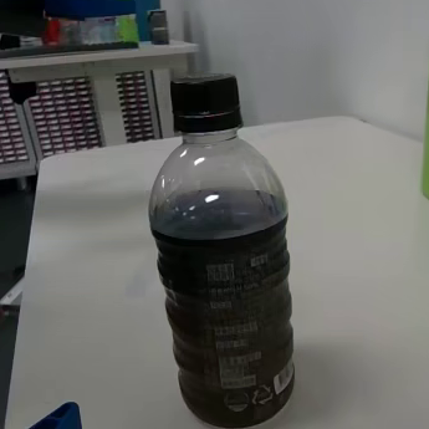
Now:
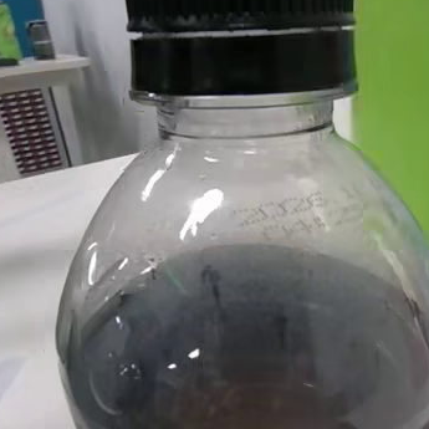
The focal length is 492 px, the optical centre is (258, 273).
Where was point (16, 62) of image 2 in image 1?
[136, 45]
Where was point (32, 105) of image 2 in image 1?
[135, 85]
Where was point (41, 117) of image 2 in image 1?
[142, 97]
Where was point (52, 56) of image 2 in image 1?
[167, 41]
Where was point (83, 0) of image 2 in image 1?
out of view
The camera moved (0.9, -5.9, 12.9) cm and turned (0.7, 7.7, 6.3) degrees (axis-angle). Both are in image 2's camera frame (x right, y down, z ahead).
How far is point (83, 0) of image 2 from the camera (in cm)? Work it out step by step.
In image 1: out of view, so can't triangulate
Estimated depth ≈ 171.3 cm
